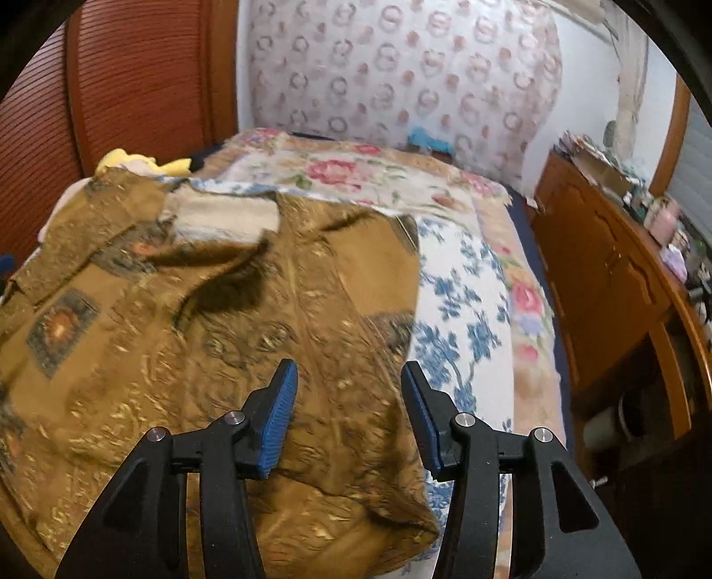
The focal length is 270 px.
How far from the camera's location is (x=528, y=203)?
161.6 centimetres

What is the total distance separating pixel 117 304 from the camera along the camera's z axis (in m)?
0.180

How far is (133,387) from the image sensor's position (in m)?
0.141

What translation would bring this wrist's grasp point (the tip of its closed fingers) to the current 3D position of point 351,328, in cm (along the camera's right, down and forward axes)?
(0.1, -1.5, 5.0)

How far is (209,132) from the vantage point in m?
1.118

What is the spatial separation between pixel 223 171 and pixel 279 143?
410mm

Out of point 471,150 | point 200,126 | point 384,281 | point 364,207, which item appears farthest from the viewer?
point 471,150

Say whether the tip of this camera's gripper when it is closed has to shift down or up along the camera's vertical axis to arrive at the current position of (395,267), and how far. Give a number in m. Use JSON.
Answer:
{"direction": "up", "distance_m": 0.061}

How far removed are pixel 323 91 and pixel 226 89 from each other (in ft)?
2.513

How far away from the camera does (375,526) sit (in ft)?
0.315

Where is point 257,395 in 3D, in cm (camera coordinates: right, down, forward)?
(-3.2, 3.6, 9.0)

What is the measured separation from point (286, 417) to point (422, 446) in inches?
1.96

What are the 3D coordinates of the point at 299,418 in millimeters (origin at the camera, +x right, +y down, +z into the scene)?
(-25, 64, 131)

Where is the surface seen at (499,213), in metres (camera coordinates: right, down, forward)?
(0.621, -0.336, 0.967)

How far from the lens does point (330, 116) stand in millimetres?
1765

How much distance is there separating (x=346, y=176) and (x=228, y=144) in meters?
0.688

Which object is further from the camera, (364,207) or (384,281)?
(364,207)

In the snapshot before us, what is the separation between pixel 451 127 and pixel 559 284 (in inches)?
49.65

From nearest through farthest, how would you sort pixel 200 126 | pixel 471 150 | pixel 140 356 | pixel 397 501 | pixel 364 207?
1. pixel 397 501
2. pixel 140 356
3. pixel 364 207
4. pixel 200 126
5. pixel 471 150

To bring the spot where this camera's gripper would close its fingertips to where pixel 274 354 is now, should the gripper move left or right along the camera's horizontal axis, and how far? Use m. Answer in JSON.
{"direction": "left", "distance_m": 0.048}

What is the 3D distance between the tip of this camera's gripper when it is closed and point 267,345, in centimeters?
6.6

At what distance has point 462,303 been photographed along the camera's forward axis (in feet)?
0.732

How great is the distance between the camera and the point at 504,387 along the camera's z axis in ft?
0.554

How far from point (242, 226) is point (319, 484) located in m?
0.246

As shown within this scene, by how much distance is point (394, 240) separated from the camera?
0.265 metres

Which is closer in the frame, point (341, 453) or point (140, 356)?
point (341, 453)

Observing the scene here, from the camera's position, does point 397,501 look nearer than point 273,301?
Yes
